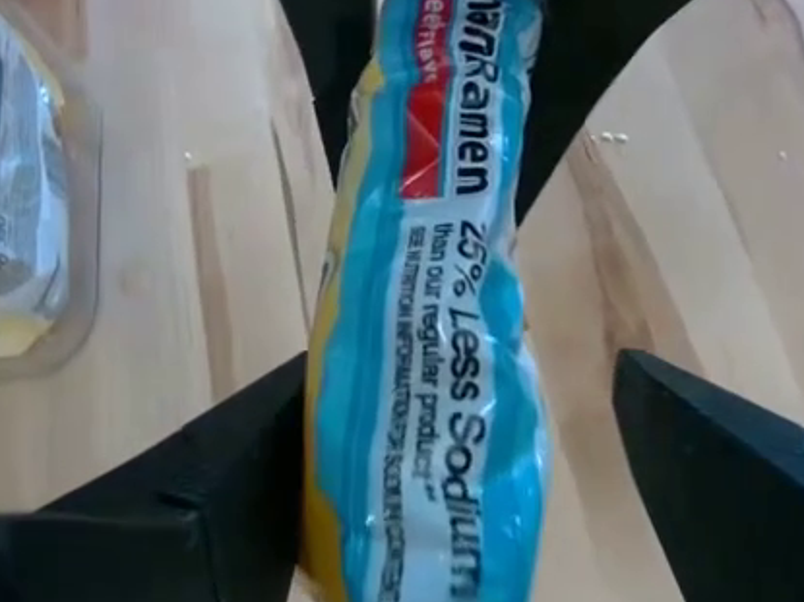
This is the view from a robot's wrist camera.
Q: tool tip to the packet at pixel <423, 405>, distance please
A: About 3.8 centimetres.
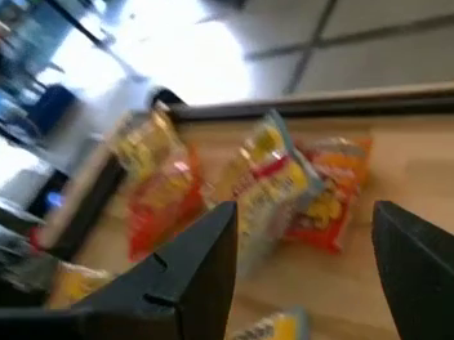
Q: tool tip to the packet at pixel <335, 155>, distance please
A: About 31.8 centimetres.
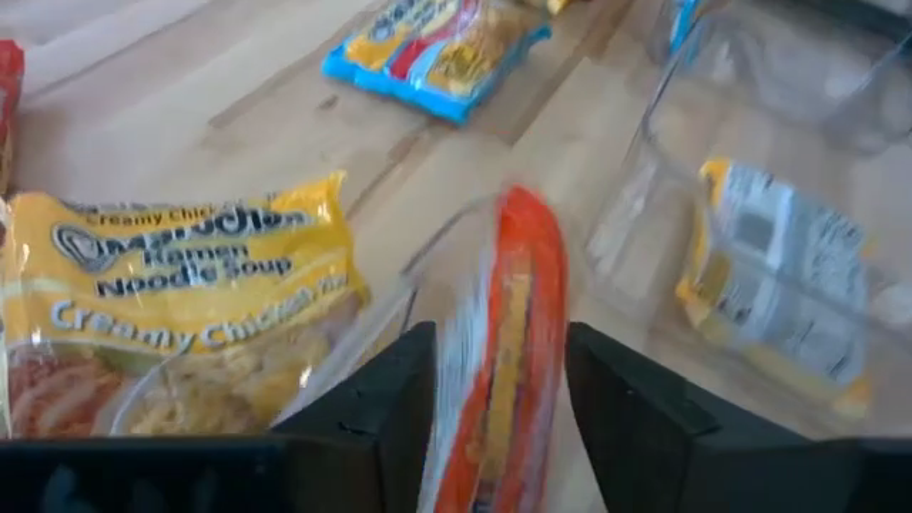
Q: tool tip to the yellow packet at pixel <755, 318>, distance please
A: About 20.8 centimetres.
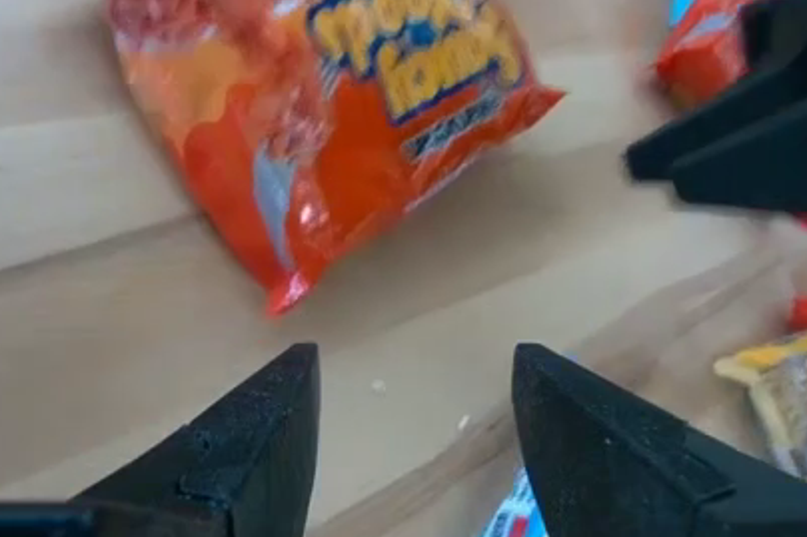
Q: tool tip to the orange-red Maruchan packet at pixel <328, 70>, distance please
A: About 10.6 centimetres.
